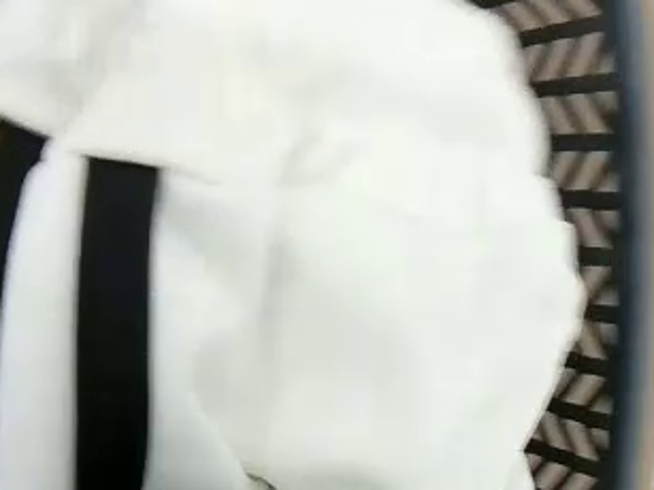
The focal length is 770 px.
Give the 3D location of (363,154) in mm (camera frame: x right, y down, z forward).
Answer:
(6, -14, 117)

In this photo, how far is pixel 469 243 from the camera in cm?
12.4

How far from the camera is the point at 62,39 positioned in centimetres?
10.6

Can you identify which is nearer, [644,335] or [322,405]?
[322,405]

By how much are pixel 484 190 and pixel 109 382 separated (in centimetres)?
6.9

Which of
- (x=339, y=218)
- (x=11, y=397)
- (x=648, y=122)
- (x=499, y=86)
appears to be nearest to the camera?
(x=11, y=397)

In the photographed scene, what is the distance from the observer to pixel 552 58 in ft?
0.789

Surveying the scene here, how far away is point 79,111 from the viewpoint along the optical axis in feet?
0.330

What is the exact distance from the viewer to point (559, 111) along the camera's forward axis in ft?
0.790

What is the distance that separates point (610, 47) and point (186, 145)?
16.5 cm

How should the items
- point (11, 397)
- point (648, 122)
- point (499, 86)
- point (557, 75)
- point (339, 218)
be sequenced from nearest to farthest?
point (11, 397), point (339, 218), point (499, 86), point (648, 122), point (557, 75)

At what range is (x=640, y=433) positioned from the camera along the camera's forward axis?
0.740ft

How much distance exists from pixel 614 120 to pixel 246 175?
6.09 inches

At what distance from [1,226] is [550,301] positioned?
94 mm

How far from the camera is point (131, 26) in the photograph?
0.345 ft

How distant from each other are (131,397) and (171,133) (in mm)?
36

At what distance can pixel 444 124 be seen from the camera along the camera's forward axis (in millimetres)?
125

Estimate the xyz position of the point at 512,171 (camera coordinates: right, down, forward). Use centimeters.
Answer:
(3.2, -1.3, 13.2)

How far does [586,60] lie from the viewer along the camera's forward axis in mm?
228

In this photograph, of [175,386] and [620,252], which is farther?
[620,252]

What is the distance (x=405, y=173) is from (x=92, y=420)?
6.0 centimetres

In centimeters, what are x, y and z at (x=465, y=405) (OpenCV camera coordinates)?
(2.4, 2.7, 12.9)

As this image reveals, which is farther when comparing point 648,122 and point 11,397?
point 648,122
